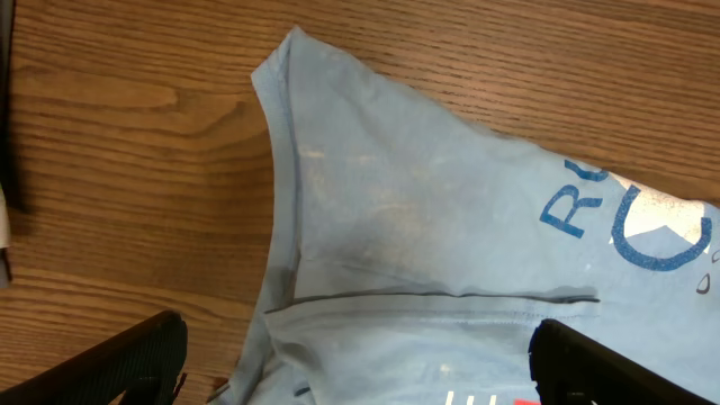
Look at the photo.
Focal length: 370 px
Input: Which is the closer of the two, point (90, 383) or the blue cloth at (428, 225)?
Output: point (90, 383)
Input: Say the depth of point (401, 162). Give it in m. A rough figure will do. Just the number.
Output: 0.21
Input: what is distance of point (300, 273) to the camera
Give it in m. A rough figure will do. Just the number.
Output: 0.23
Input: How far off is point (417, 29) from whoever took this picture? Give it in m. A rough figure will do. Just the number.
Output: 0.21
